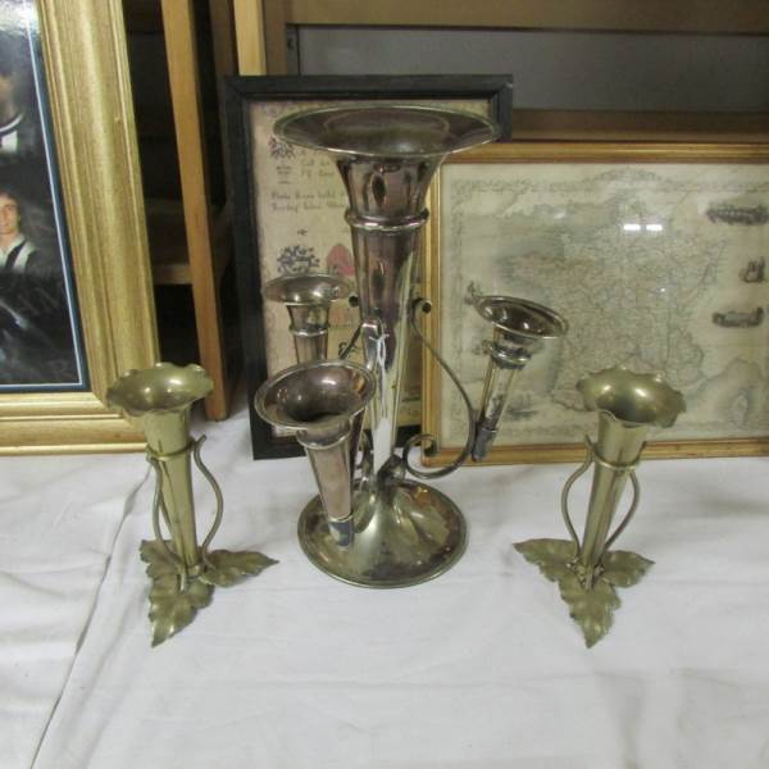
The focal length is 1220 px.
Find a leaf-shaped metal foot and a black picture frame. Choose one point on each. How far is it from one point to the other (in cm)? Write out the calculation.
Leaf-shaped metal foot: pixel (574, 587), depth ≈ 102.3 cm
Black picture frame: pixel (245, 186), depth ≈ 112.2 cm
Difference in the image plane ≈ 45.4 cm
Depth difference = 112.2 − 102.3 = 9.9 cm
Distance = √(difference in the image plane² + depth difference²) = √(45.4² + 9.9²) = 46.5 cm
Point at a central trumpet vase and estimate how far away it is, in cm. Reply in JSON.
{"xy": [382, 282], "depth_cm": 96.1}
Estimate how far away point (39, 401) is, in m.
1.20
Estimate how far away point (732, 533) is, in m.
1.10
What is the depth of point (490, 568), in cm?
105.7
